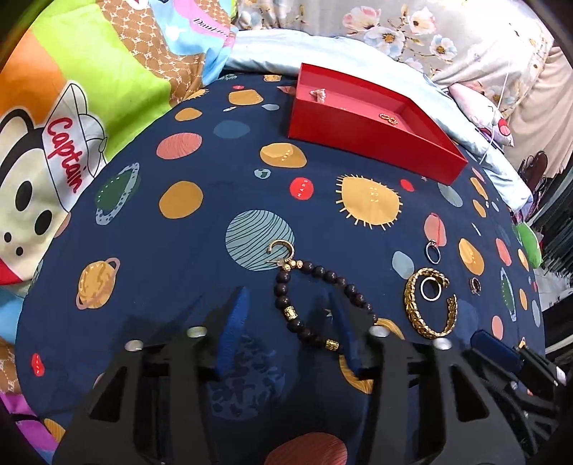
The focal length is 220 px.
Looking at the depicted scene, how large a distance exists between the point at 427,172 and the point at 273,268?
239mm

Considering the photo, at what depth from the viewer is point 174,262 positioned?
0.416ft

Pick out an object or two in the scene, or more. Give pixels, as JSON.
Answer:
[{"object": "bead bracelet", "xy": [315, 304]}]

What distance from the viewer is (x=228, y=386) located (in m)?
0.092

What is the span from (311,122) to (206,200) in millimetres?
134

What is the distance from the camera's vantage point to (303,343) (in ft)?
0.376

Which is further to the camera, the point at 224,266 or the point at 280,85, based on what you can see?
the point at 280,85

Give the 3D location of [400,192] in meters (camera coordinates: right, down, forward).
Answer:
(0.123, -0.043, 0.213)

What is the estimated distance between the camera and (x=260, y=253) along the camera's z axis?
14.3 centimetres

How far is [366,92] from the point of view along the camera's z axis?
0.359 m

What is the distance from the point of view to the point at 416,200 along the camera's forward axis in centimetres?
21.2

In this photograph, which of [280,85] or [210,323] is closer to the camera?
[210,323]

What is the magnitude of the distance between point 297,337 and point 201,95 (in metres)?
0.350

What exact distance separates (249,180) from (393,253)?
0.437 ft

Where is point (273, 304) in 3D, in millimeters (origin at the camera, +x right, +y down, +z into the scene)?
(-8, 43, 125)

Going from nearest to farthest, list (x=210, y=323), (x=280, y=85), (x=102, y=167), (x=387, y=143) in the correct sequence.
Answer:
(x=210, y=323) → (x=102, y=167) → (x=387, y=143) → (x=280, y=85)

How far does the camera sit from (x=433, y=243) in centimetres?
17.9

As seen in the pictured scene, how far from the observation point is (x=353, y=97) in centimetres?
37.1
